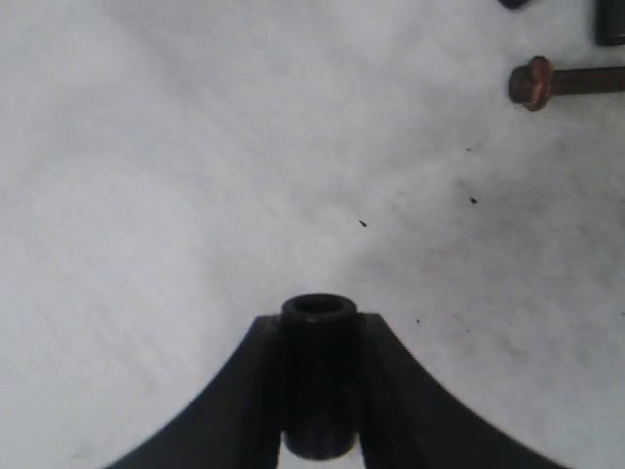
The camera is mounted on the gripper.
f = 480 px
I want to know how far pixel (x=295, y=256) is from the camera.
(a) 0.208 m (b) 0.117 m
a
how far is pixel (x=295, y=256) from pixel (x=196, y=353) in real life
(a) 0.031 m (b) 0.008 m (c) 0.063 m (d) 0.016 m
c
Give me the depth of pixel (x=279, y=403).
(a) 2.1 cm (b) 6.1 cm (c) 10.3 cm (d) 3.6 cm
c
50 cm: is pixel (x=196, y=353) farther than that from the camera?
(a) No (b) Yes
a
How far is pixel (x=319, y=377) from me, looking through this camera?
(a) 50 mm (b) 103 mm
b
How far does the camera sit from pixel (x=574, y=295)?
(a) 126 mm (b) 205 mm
b
